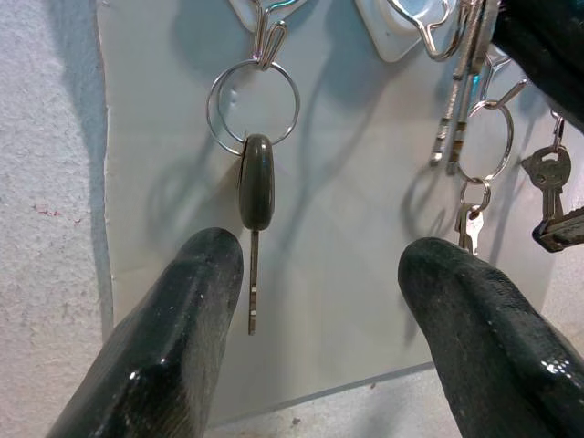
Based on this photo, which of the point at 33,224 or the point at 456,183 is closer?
the point at 33,224

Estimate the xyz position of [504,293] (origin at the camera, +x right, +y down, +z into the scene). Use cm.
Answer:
(3.9, 1.4, 7.0)

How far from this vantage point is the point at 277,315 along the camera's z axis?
0.181 metres

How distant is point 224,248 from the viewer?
0.091 m

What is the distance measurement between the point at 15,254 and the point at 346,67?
146 millimetres

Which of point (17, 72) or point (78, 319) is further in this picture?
point (78, 319)

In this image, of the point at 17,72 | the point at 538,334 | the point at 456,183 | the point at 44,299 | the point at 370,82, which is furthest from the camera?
the point at 456,183

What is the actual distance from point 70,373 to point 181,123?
0.112 metres

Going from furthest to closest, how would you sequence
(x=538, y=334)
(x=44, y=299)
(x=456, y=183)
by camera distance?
(x=456, y=183) → (x=44, y=299) → (x=538, y=334)

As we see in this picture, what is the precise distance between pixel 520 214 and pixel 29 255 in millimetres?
262

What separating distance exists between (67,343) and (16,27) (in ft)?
0.375

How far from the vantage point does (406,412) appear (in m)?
0.256

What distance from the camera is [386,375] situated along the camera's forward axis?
233 mm

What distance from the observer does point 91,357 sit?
154 mm

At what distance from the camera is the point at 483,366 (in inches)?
2.57

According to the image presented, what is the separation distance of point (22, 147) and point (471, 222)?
214 millimetres

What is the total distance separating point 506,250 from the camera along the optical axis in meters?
0.243

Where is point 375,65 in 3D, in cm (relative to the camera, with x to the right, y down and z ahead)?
(3.5, -6.8, 16.2)

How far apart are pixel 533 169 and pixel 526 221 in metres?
0.063

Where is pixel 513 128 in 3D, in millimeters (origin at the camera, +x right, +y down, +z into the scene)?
(122, -52, 209)

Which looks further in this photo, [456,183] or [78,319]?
[456,183]

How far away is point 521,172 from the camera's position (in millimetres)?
224

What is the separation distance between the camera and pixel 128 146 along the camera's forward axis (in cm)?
13.4
